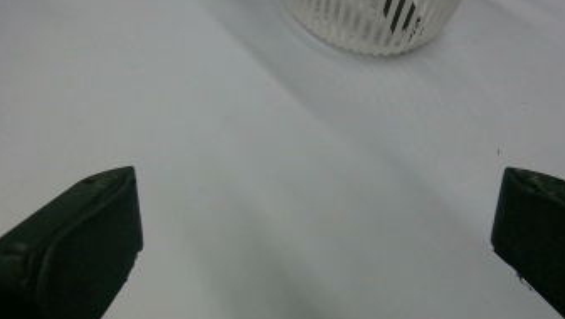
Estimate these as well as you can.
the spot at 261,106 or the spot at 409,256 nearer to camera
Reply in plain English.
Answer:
The spot at 409,256, I think.
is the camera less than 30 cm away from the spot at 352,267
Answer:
Yes
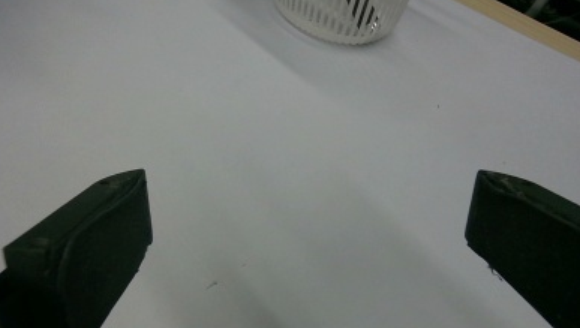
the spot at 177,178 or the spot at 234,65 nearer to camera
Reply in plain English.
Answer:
The spot at 177,178, I think.
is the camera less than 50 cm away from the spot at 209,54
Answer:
Yes
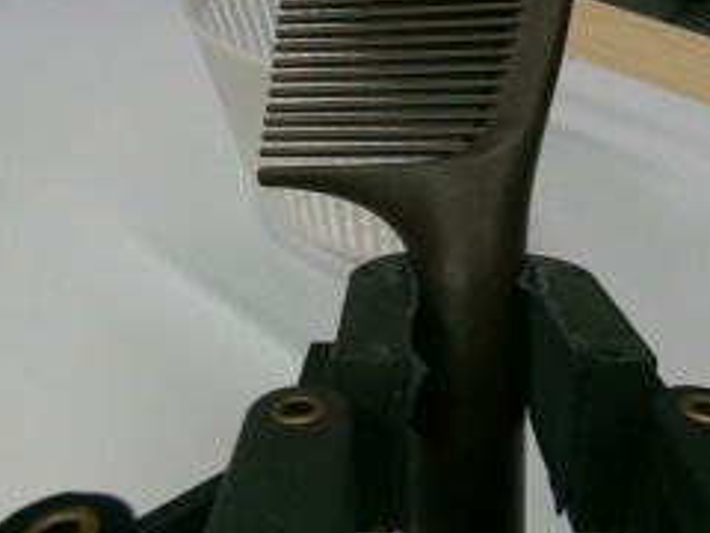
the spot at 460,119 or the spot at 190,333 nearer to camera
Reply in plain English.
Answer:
The spot at 460,119, I think.
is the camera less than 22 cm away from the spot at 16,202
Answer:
No
